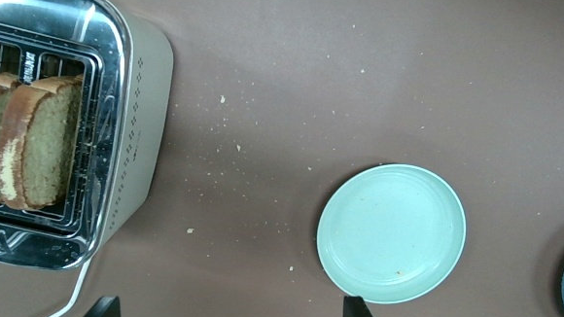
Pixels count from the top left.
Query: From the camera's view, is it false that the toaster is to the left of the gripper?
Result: no
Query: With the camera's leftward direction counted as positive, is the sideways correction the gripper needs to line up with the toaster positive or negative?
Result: positive
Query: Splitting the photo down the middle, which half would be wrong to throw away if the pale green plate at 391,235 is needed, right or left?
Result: right
